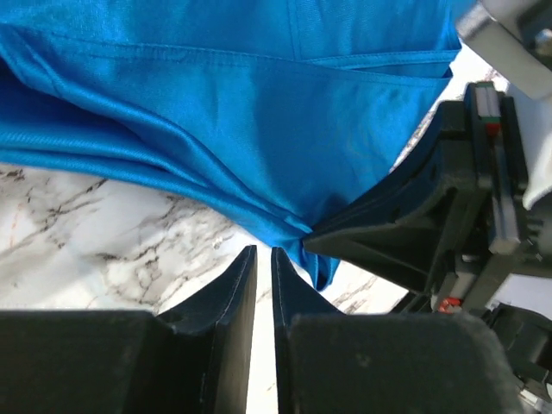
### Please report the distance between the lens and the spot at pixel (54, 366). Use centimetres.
~3.1 cm

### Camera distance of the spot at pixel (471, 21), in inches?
~3.7 in

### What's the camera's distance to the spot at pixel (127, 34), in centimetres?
~12.2 cm

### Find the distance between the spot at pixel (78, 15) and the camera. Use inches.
~4.3 in

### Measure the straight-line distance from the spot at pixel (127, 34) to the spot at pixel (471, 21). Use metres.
~0.114 m

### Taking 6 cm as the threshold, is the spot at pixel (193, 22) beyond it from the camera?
yes

